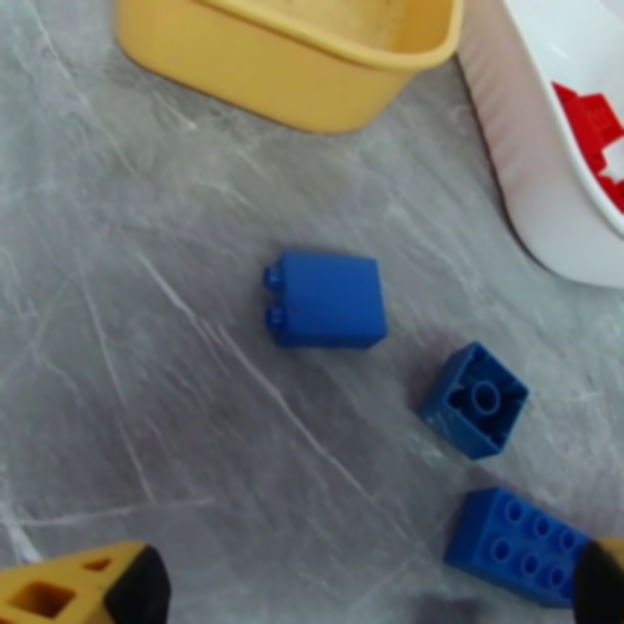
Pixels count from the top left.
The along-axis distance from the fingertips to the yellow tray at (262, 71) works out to 15.6 cm.
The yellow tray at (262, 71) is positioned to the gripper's left.
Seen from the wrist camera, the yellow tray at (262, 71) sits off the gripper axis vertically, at 8.0 cm up.
